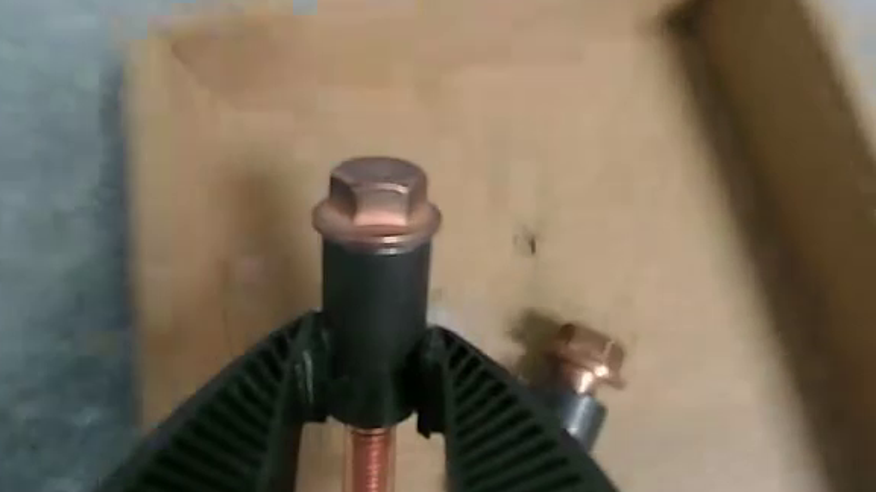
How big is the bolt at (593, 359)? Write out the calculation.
Physical size ≈ 1.6 cm
Endpoints: (553, 359), (623, 359)
Size in the image = 623 - 553 = 70 px
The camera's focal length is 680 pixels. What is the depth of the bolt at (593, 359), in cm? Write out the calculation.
Depth = focal length · physical size / size in the image = 680 · 1.6 / 70 = 15.5 cm
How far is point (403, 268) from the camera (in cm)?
11.5
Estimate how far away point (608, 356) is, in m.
0.158
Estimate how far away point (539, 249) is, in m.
0.185
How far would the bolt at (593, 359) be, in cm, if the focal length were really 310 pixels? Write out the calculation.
Depth = focal length · physical size / size in the image = 310 · 1.6 / 70 = 7.1 cm
